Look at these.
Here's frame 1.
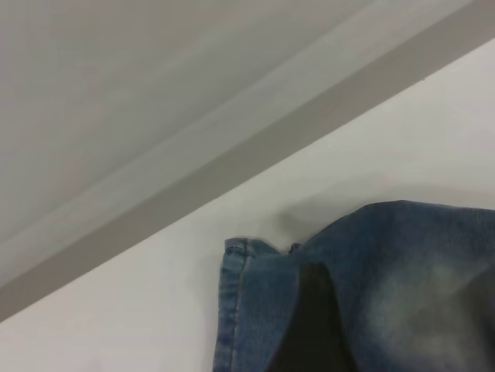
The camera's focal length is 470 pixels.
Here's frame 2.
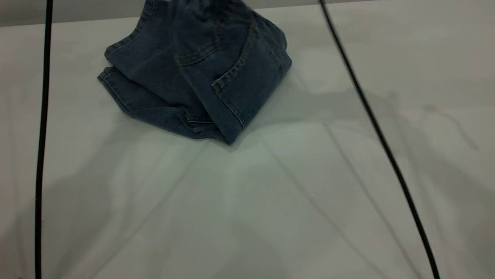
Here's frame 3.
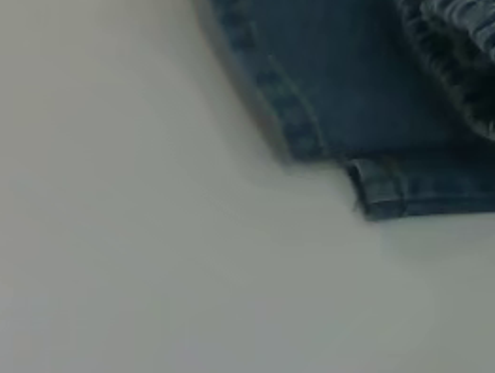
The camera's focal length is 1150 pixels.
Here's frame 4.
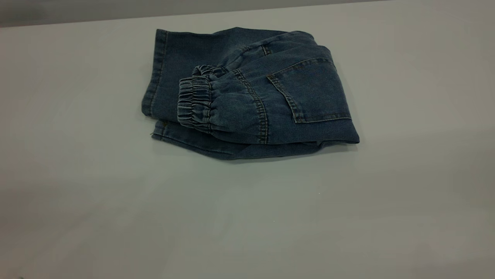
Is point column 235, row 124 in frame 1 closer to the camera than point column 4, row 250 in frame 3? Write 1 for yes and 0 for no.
1
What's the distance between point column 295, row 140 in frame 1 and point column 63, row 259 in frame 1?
24.1 centimetres
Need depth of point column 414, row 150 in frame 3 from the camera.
53.2 centimetres
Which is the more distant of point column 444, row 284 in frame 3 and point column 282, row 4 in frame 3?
point column 282, row 4 in frame 3
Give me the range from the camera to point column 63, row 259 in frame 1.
44.5 centimetres
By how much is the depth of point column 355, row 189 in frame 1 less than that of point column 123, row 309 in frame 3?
9.4 centimetres
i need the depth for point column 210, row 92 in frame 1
42.5 centimetres
